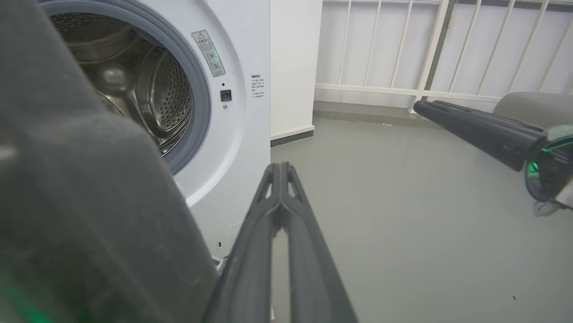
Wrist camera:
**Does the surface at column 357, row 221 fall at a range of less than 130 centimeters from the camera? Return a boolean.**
true

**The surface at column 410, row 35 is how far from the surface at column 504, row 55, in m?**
0.561 meters

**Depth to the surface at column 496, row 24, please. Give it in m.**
1.183 meters

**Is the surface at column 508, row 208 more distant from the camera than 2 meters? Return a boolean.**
false

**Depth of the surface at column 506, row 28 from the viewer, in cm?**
117.8 centimeters

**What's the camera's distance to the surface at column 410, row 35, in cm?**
135.7 centimeters

